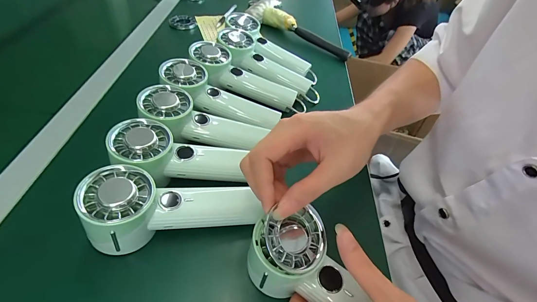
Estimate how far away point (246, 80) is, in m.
0.420
